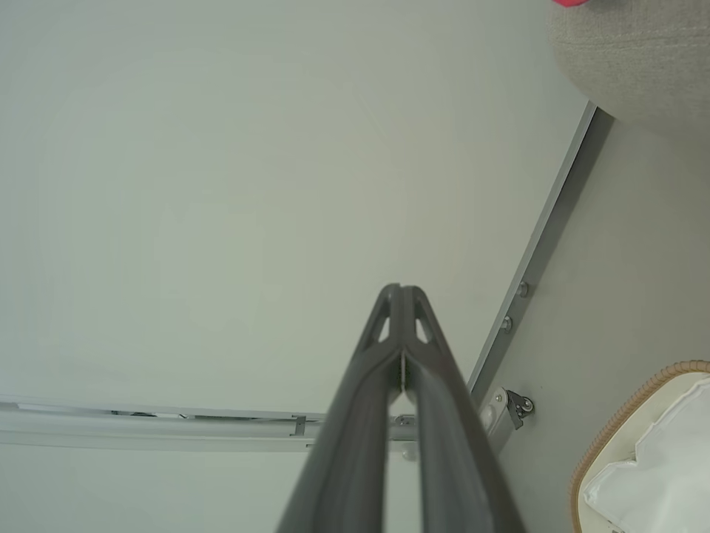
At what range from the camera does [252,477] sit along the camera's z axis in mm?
737

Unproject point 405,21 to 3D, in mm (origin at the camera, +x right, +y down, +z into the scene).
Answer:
(75, -363, 525)

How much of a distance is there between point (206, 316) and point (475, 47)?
68.6 centimetres

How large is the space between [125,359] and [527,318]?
883 millimetres

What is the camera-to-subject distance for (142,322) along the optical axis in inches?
29.61

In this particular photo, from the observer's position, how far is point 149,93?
21.65 inches

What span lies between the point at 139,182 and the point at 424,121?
47.6 centimetres

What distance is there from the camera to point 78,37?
508mm

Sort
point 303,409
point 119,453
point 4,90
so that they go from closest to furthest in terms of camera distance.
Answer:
1. point 4,90
2. point 119,453
3. point 303,409

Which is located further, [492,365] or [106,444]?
[492,365]

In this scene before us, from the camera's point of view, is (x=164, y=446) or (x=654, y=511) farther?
(x=164, y=446)

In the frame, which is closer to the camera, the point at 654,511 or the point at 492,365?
the point at 654,511

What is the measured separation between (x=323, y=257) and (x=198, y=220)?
22.6 cm

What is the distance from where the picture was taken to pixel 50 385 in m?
0.819

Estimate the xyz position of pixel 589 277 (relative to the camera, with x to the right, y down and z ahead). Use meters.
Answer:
(0.435, 0.020, 0.633)

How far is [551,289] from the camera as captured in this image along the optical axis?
738 millimetres

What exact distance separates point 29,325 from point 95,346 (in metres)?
0.118

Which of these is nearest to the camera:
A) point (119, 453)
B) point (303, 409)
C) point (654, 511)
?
point (654, 511)

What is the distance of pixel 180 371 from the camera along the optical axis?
32.63 inches

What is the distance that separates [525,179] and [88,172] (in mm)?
734

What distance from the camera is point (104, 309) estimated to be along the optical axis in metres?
0.730

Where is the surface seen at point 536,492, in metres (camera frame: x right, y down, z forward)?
(0.371, 0.465, 0.704)

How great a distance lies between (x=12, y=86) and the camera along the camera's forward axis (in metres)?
0.531
